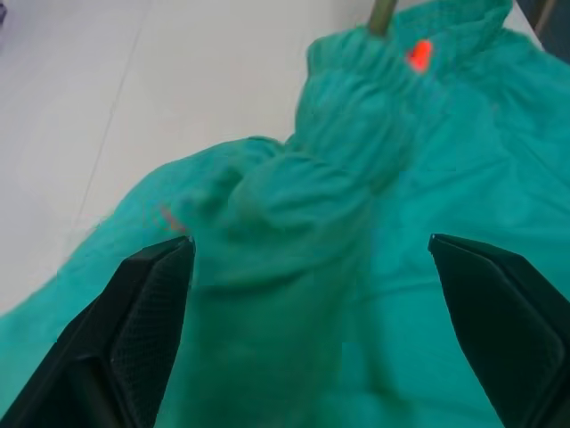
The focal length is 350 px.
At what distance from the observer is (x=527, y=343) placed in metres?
0.066

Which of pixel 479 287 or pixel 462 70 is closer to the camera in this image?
pixel 479 287

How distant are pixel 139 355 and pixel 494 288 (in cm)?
7.4

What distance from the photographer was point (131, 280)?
0.234ft

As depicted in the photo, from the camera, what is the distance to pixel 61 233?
277mm

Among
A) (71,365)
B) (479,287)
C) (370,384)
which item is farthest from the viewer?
(370,384)

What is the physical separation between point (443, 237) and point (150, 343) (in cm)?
8.1

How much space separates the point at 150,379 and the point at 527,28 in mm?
352

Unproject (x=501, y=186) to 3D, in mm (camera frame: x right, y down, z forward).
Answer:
(128, -17, 207)

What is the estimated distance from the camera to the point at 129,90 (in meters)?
0.359

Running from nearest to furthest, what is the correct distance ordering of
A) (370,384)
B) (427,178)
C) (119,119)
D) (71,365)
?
1. (71,365)
2. (370,384)
3. (427,178)
4. (119,119)

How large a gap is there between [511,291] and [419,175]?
13.0 cm

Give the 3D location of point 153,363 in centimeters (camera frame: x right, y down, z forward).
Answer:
(-2.8, 3.1, 7.4)

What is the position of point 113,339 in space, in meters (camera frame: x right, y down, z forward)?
(-0.030, 0.021, 0.060)

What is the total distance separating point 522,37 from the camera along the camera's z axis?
0.866 feet

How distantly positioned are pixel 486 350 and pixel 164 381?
73mm

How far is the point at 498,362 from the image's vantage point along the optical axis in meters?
0.075

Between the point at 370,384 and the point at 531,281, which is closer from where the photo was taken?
the point at 531,281

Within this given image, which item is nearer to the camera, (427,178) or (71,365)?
(71,365)

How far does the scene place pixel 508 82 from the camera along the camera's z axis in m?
0.249

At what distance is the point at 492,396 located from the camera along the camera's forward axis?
7.6cm

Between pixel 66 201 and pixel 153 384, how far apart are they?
0.902 feet

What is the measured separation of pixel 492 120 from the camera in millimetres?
236
